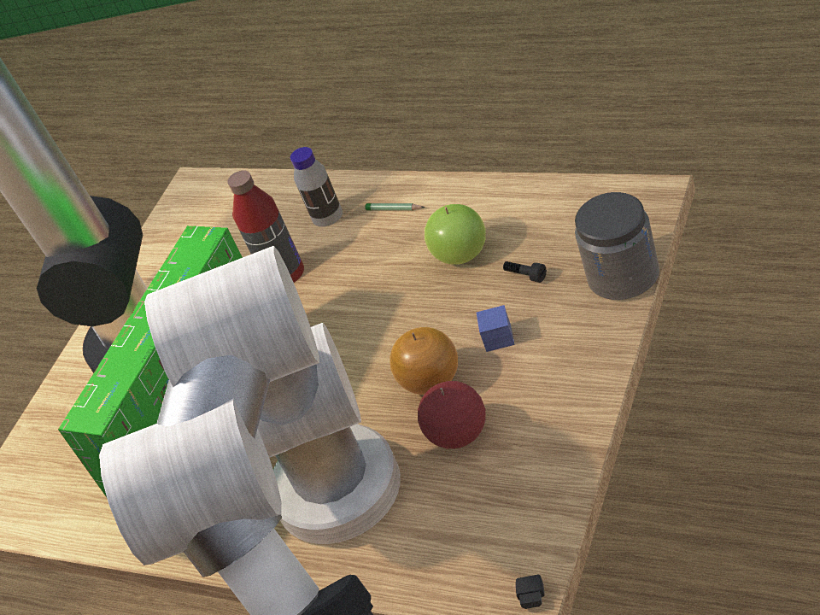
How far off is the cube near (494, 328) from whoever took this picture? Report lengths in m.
1.57
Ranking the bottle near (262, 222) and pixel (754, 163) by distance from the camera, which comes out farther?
pixel (754, 163)
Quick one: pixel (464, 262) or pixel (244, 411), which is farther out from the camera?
pixel (464, 262)
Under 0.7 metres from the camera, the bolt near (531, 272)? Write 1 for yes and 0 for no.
0
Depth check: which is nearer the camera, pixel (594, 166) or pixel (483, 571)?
pixel (483, 571)
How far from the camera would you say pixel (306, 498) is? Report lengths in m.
1.47
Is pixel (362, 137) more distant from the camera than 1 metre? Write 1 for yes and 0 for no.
1
